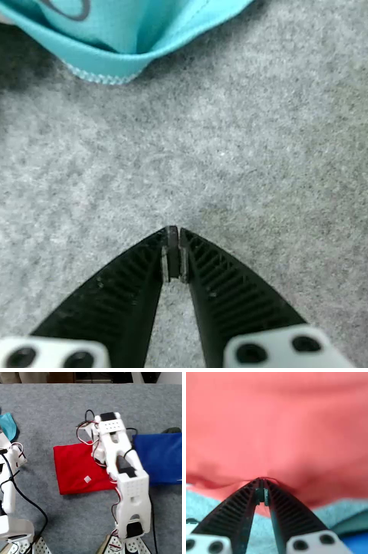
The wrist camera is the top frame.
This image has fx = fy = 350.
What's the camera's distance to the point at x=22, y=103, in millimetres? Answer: Around 129 mm.
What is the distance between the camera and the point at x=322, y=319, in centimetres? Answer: Around 15 cm.
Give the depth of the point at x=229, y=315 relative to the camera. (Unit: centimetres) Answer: Around 9 cm.
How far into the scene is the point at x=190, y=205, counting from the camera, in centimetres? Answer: Around 14 cm.
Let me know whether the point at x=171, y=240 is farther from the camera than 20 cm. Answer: Nope.
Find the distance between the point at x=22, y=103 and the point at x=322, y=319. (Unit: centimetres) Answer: Around 15 cm.
